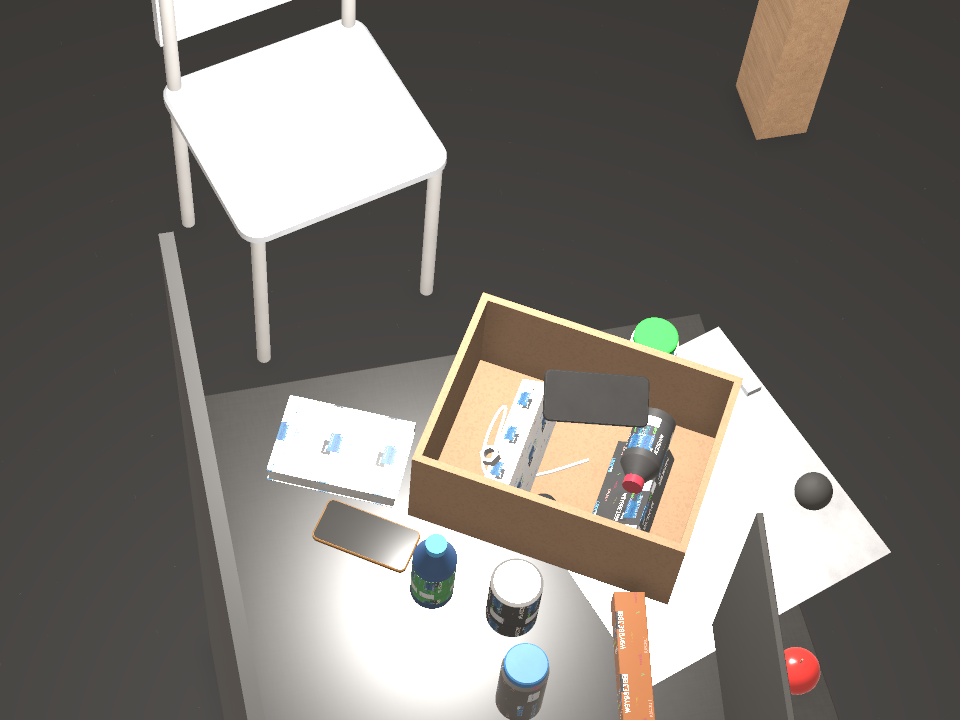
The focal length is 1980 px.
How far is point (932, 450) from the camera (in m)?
4.100
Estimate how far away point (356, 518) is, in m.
2.892
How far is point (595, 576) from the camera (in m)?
2.865
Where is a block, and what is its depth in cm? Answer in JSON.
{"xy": [750, 383], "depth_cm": 304.9}
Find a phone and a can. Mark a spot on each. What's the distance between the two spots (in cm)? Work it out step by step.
Phone: at (366, 535), depth: about 287.9 cm
Can: at (514, 597), depth: about 273.1 cm
Difference across the image: about 22.4 cm
Depth difference = 287.9 - 273.1 = 14.8 cm
Distance = sqrt(difference across the image^2 + depth difference^2) = sqrt(22.4^2 + 14.8^2) = 26.8 cm
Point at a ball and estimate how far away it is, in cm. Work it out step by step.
Pixel: (813, 491)
Opposite edges: (794, 491), (832, 491)
Size in the image = 832 - 794 = 38 px
Real size: about 5.5 cm
Depth = focal length * real size / size in the image = 1980 * 5.5 / 38 = 286.6 cm
